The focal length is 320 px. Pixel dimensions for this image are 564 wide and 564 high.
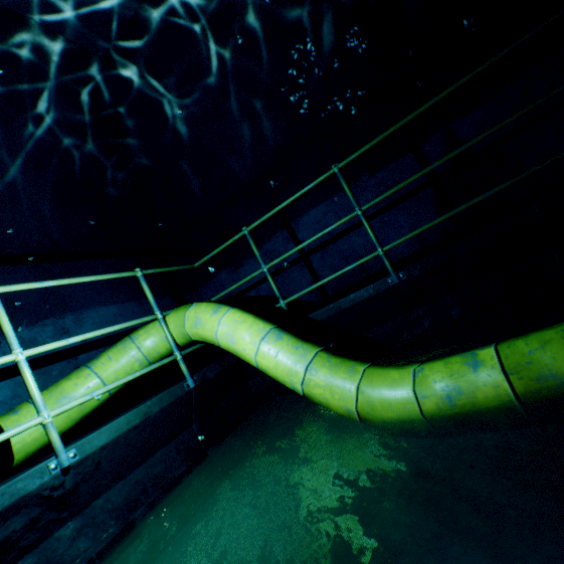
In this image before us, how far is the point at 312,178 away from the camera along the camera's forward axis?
4.79 m

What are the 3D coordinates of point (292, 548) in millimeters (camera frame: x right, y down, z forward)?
(56, 1424, 1724)

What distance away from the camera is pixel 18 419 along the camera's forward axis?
2606 millimetres

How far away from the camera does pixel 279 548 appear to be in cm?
177

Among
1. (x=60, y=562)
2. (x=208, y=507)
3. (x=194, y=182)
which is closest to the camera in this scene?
(x=60, y=562)

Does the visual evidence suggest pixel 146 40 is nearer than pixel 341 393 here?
No

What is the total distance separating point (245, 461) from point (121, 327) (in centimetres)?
178

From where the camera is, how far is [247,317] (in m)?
2.92

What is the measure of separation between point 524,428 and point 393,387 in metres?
0.69

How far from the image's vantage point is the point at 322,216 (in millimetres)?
4828

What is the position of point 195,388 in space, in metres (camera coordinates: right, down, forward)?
(-0.89, 1.09, 3.34)

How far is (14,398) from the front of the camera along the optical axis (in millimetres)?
3265

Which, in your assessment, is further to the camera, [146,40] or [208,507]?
[146,40]

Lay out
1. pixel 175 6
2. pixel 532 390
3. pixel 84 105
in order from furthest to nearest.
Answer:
pixel 84 105, pixel 175 6, pixel 532 390

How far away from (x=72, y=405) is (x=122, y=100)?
4.00m

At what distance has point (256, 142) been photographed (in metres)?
4.86

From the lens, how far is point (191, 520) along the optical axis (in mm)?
2603

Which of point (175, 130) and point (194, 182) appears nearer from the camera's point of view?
point (175, 130)

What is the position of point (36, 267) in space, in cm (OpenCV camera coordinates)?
(-294, -17, 393)

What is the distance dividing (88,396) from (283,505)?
162cm

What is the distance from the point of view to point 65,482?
7.19 feet

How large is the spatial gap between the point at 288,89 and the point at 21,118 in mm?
3206

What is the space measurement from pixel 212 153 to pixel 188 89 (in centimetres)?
89
